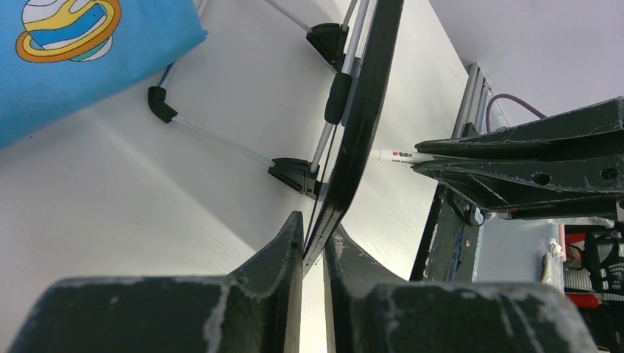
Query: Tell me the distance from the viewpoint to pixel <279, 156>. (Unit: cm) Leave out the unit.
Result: 27.9
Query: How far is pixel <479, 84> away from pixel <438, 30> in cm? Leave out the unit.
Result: 16.7
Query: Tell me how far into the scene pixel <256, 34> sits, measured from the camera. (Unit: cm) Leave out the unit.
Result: 28.8
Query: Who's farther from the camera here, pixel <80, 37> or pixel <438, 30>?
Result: pixel <438, 30>
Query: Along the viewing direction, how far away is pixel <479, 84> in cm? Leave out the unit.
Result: 67.7
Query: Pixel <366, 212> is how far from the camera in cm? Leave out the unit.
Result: 34.4
